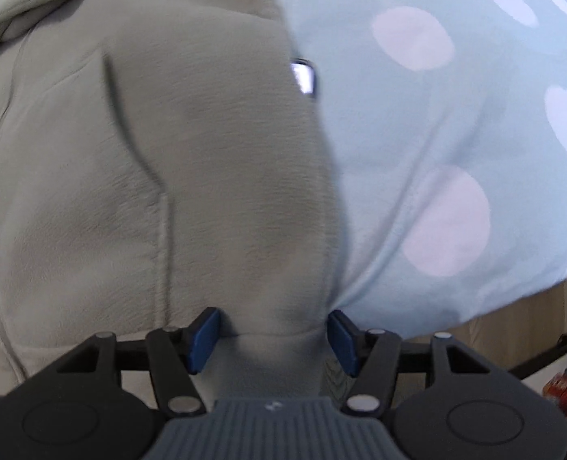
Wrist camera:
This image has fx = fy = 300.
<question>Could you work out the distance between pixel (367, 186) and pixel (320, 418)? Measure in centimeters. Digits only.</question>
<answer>14.6</answer>
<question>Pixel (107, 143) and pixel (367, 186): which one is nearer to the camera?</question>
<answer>pixel (107, 143)</answer>
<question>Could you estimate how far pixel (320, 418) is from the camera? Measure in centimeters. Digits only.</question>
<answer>5.0</answer>
